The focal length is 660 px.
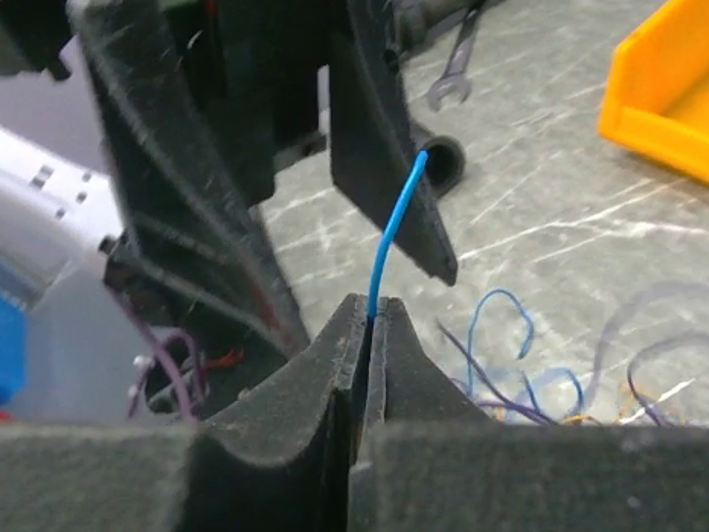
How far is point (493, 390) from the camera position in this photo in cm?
43.8

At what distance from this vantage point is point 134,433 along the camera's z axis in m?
0.034

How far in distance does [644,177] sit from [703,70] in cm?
11.1

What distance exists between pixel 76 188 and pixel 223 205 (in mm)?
326

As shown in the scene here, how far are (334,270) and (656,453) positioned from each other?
55.9 cm

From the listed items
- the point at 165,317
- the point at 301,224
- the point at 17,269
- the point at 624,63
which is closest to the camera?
the point at 624,63

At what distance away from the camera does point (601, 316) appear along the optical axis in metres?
0.431

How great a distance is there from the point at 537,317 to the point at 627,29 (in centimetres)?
31.4

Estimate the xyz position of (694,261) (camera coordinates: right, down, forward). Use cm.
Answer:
(22.3, -0.3, 42.0)

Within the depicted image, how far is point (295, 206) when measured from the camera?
67.8cm

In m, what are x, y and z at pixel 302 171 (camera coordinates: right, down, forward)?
(-0.055, -0.102, 0.711)

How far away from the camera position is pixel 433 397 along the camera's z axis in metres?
0.088

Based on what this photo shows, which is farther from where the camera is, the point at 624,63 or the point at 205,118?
the point at 624,63

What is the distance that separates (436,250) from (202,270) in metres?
0.082

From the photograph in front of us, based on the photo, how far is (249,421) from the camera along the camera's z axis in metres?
0.080

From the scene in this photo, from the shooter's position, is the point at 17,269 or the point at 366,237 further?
the point at 17,269

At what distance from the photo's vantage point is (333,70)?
0.786 feet

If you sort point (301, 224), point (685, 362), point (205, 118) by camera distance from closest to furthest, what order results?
point (205, 118) → point (685, 362) → point (301, 224)

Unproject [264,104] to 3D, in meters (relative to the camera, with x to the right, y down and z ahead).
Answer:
(-0.032, -0.059, 0.239)

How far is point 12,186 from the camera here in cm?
46.6

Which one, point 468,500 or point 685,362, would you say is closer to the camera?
point 468,500

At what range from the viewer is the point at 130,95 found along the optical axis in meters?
0.185

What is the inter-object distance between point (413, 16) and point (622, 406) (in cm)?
49.6
